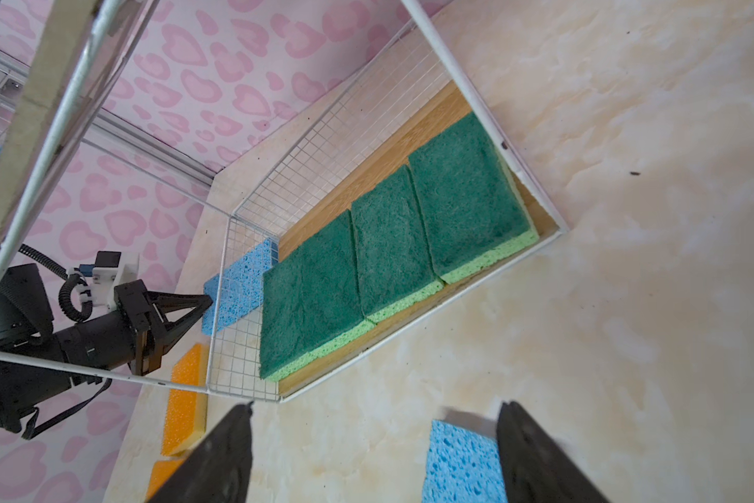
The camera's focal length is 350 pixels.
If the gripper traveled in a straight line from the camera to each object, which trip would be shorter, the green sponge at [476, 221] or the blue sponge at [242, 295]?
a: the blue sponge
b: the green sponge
b: the green sponge

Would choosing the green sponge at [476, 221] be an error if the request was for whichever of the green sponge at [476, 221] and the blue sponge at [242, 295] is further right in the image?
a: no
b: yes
a: no

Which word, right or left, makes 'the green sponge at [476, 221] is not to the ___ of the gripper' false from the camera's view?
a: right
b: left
a: right

